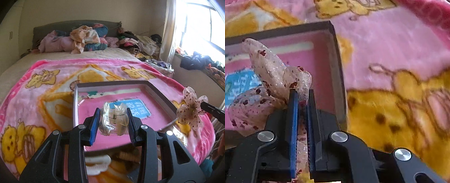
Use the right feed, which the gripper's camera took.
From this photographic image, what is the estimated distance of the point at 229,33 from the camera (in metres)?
0.46

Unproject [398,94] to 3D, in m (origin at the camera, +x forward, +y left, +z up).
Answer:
(0.280, -0.086, -0.008)

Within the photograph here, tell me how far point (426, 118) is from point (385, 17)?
0.27 meters

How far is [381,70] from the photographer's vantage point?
0.32m

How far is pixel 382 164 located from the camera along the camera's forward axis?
0.08m

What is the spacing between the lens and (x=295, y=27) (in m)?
0.38

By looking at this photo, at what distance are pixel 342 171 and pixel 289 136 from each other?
0.03 m

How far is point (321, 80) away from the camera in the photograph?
31.4cm

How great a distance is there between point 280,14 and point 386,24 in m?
0.28

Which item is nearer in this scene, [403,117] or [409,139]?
[409,139]

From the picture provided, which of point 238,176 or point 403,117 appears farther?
point 403,117

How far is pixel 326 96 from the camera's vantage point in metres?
0.29

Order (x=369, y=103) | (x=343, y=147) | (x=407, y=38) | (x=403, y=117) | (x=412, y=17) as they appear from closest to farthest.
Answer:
(x=343, y=147) → (x=403, y=117) → (x=369, y=103) → (x=407, y=38) → (x=412, y=17)

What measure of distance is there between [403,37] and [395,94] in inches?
5.70

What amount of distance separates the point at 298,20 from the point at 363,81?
274mm

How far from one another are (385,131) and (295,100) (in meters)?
0.16

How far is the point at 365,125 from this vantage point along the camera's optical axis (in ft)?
0.83

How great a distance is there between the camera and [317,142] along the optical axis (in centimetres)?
8.4

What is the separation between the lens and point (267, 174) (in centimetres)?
7.1

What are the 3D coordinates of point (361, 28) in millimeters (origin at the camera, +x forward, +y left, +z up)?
(408, -51, 128)

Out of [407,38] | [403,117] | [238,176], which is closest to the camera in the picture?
[238,176]

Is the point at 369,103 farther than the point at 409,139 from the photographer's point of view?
Yes

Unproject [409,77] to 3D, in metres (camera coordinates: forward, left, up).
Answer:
(0.301, -0.111, 0.018)
